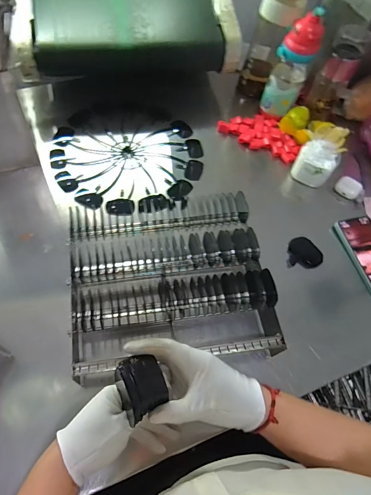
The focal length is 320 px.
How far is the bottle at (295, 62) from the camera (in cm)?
69.7
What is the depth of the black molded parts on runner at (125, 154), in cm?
70.8
